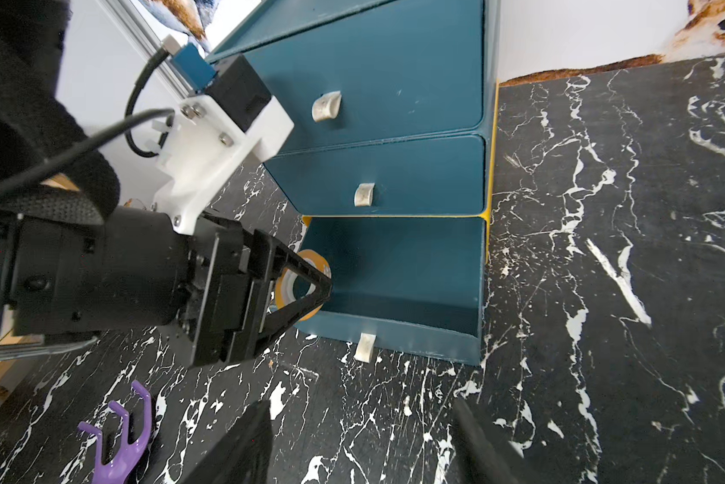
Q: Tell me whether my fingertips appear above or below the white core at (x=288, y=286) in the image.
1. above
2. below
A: 2. below
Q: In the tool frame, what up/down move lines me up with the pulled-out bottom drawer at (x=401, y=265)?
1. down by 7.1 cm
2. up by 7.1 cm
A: 1. down by 7.1 cm
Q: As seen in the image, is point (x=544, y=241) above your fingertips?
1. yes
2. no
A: 1. yes
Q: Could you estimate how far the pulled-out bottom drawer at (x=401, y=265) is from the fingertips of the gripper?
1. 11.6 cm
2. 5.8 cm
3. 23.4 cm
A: 3. 23.4 cm
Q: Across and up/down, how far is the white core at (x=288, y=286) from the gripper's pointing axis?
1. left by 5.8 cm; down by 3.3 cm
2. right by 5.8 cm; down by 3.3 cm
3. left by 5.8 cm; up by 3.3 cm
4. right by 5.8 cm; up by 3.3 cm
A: 1. left by 5.8 cm; down by 3.3 cm
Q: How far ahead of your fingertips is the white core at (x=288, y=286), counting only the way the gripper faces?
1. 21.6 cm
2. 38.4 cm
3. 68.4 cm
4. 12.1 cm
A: 4. 12.1 cm
